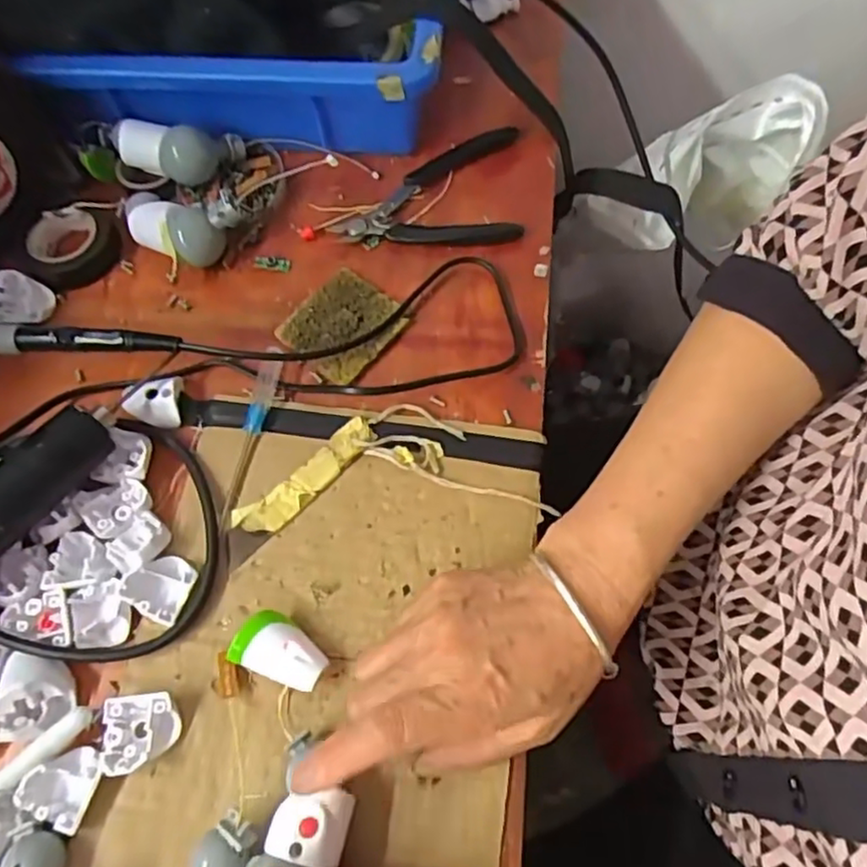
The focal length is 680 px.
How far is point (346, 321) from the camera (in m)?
0.414
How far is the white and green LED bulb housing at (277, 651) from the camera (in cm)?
33.1
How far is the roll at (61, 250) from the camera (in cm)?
45.1
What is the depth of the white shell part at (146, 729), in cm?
32.0
